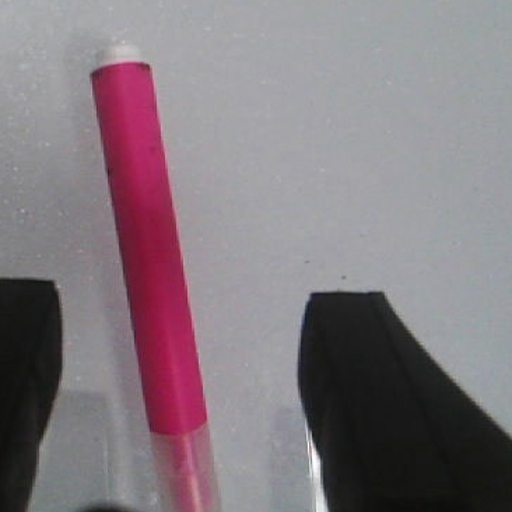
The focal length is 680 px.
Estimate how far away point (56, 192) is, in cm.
18.1
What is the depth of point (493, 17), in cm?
20.4
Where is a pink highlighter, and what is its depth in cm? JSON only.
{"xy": [122, 77], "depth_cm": 17.1}
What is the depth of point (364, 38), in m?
0.198
